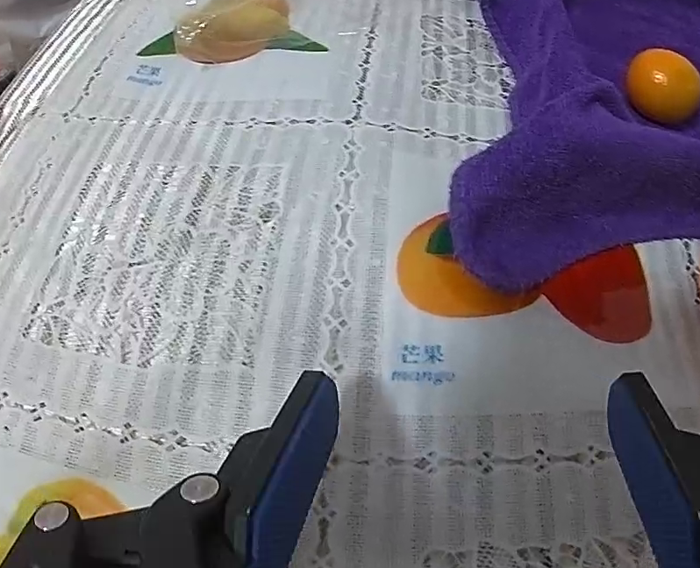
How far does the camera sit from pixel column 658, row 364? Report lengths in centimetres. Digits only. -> 14.2
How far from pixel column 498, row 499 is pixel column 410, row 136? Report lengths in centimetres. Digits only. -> 13.0
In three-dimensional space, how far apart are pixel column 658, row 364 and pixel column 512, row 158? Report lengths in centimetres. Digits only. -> 7.6
